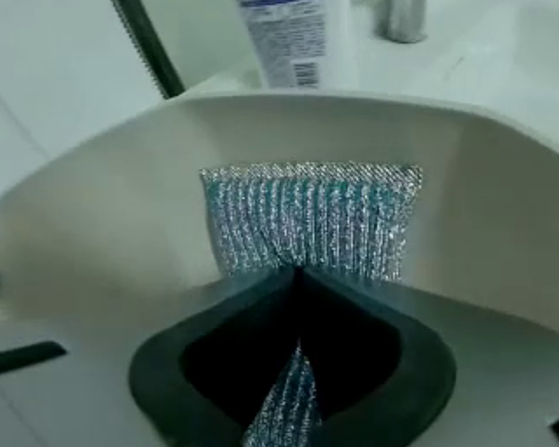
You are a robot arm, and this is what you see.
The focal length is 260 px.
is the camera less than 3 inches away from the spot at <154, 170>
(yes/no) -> no
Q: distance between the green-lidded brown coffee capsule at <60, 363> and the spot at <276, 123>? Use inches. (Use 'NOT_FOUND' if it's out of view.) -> NOT_FOUND
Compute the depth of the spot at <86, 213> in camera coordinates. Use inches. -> 5.5 inches
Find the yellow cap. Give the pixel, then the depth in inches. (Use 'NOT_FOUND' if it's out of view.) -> NOT_FOUND
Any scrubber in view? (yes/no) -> yes
